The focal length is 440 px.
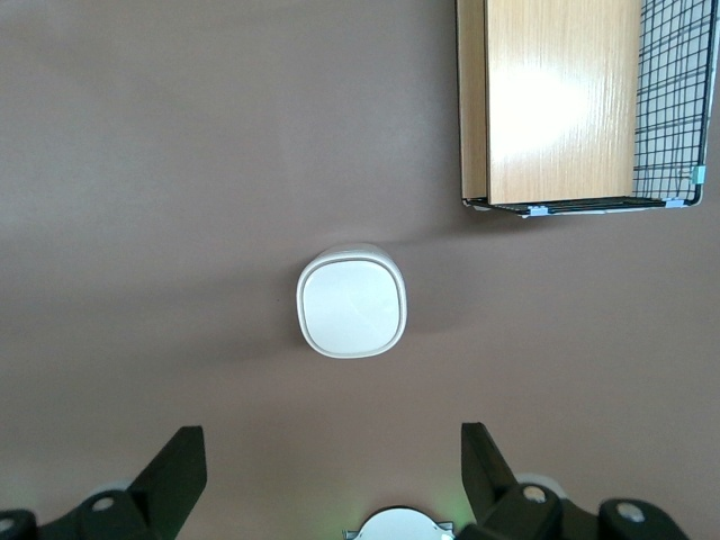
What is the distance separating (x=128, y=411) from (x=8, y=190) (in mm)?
388

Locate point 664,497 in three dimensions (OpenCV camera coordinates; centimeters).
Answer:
(50.4, 38.3, 72.3)

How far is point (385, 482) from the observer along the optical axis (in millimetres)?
728

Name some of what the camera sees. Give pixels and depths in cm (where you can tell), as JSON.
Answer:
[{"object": "wood-and-wire box", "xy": [561, 101]}, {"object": "trash can", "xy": [353, 300], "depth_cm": 53.3}]

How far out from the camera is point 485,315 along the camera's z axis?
670 mm

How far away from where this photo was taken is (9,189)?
647mm

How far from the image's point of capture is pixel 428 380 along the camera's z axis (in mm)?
692

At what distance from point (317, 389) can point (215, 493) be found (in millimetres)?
265

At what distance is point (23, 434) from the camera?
724mm

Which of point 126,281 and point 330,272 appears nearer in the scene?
point 330,272

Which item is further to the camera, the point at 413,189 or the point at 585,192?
the point at 413,189

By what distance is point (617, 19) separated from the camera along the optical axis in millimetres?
445

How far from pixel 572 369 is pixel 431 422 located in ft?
0.784

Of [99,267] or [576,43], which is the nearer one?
[576,43]

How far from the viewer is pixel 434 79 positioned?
1.988 feet

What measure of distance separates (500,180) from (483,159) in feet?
0.472

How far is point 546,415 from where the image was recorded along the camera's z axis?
27.55 inches

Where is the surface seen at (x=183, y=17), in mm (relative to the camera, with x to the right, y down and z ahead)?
(-252, -353, 597)
